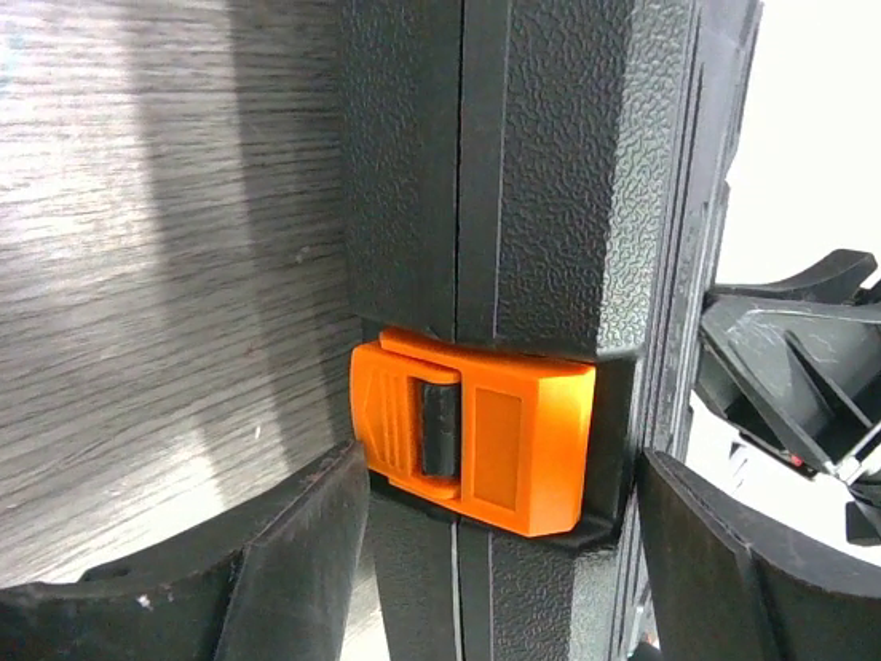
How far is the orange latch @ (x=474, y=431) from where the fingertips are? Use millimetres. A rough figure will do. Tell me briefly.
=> roughly 21 mm
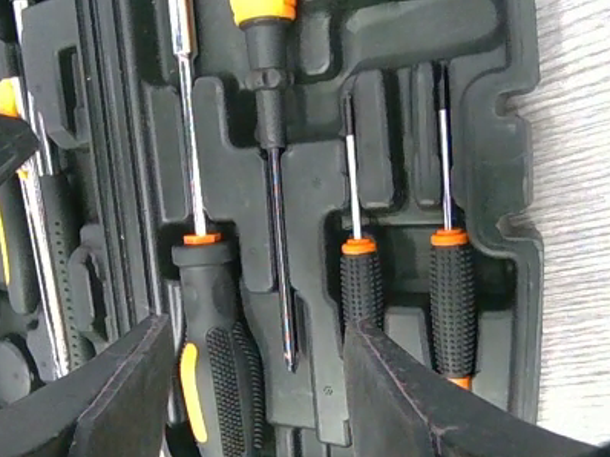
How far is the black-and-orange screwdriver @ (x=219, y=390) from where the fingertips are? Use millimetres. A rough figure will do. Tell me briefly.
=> roughly 87 mm
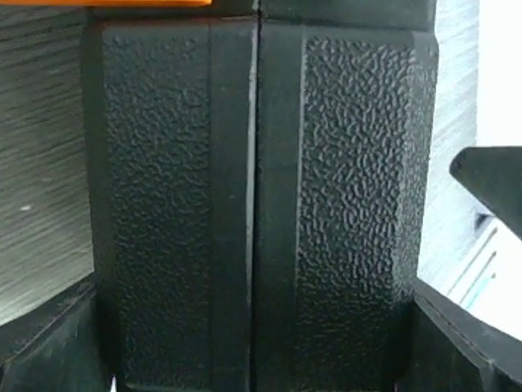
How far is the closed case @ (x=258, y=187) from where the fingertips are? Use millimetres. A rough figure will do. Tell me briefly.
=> roughly 49 mm
